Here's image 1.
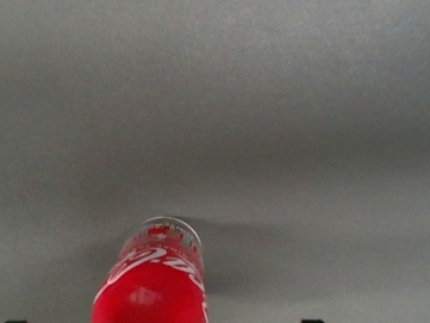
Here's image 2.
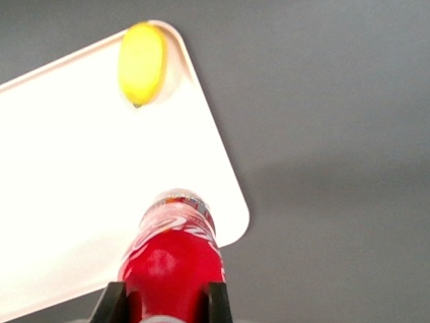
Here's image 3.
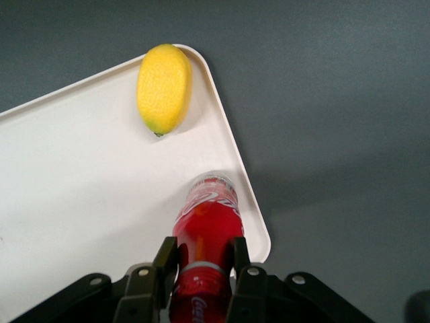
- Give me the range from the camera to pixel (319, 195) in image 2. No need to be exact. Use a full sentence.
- Pixel (319, 195) in image 2 is at a depth of 45 centimetres.
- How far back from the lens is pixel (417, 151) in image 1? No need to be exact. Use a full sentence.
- The depth of pixel (417, 151) in image 1 is 31 centimetres.
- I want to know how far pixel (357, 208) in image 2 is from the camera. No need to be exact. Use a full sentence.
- From the lens, pixel (357, 208) in image 2 is about 45 centimetres away.
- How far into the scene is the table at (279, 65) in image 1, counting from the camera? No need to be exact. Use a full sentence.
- The estimated depth of the table at (279, 65) in image 1 from the camera is 29 centimetres.
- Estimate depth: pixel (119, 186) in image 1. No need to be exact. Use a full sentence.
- Relative to the camera, pixel (119, 186) in image 1 sits at a depth of 30 centimetres.
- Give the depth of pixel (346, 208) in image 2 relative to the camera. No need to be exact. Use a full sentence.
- The depth of pixel (346, 208) in image 2 is 45 centimetres.
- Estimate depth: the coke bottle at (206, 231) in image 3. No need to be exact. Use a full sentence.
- The coke bottle at (206, 231) in image 3 appears at a camera distance of 14 centimetres.
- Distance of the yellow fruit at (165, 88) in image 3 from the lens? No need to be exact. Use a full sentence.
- Seen from the camera, the yellow fruit at (165, 88) in image 3 lies at a depth of 22 centimetres.
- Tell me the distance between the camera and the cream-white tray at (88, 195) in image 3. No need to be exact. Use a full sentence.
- The distance from the camera to the cream-white tray at (88, 195) in image 3 comes out to 29 centimetres.
